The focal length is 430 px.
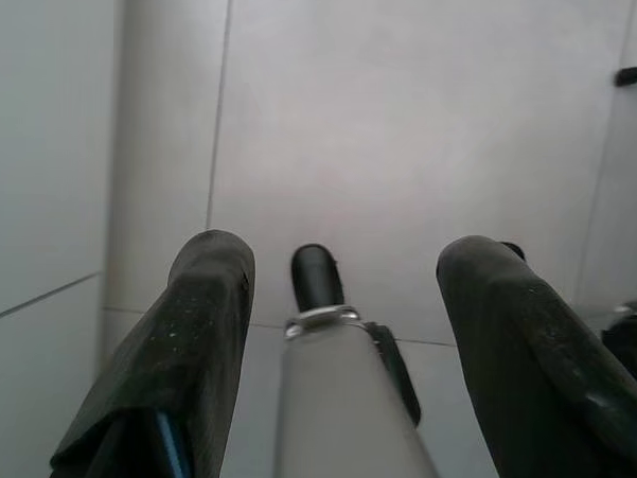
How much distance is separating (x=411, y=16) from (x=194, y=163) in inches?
14.74

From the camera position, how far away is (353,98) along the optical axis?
61.8cm

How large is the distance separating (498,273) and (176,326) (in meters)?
0.057

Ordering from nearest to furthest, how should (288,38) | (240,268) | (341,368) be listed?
(240,268) → (341,368) → (288,38)

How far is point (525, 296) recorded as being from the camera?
72mm

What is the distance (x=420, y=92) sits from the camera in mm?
620

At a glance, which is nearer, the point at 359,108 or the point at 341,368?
the point at 341,368

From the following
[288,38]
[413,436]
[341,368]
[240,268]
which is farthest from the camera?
[288,38]

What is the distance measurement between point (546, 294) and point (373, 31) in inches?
24.21

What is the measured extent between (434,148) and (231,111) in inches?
11.76

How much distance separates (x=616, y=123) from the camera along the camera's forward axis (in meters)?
0.643

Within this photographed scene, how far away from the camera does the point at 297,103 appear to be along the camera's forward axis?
0.617 meters

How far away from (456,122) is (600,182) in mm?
246

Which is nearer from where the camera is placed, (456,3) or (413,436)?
(413,436)

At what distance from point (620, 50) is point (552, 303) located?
2.454ft

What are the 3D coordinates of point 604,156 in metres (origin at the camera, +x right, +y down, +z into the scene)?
(0.434, -0.126, 0.648)

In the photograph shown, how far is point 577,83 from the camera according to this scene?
2.070 feet

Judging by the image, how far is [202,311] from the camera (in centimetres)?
6.7

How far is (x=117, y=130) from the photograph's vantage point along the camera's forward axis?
2.013 ft

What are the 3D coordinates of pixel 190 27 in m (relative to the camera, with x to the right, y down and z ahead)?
(-0.180, -0.297, 0.601)

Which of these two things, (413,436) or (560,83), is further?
(560,83)

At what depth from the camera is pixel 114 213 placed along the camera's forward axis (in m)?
0.628

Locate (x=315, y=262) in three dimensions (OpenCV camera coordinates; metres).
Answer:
(-0.005, 0.034, 0.637)
